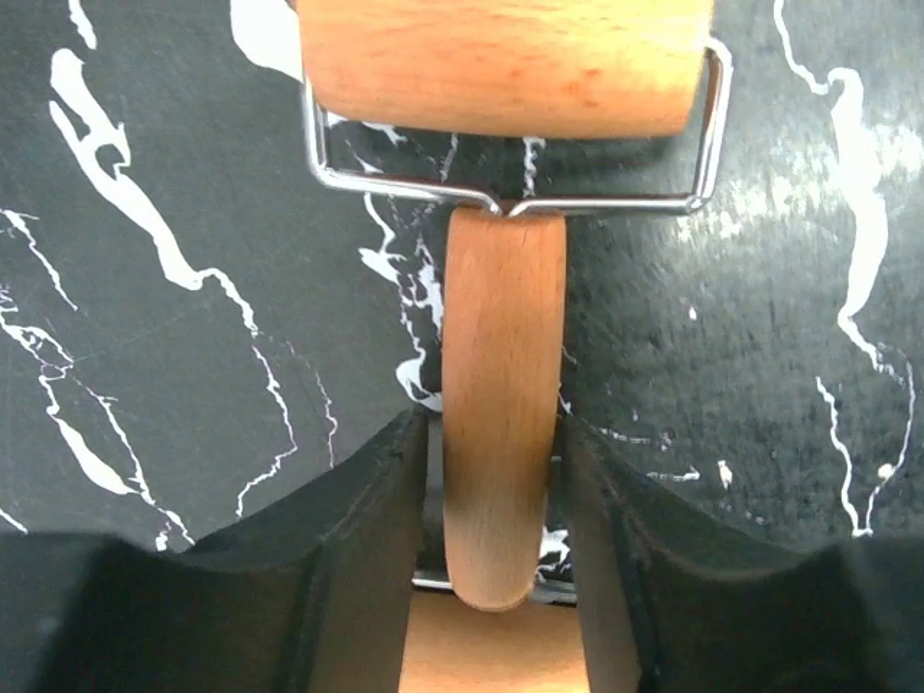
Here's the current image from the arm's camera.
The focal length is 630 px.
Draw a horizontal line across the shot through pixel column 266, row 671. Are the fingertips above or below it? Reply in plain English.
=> In the shot, the fingertips are above pixel column 266, row 671.
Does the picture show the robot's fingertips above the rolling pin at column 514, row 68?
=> No.
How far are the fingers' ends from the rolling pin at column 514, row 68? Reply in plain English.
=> Right now, the rolling pin at column 514, row 68 is 8.5 cm from the gripper tips.
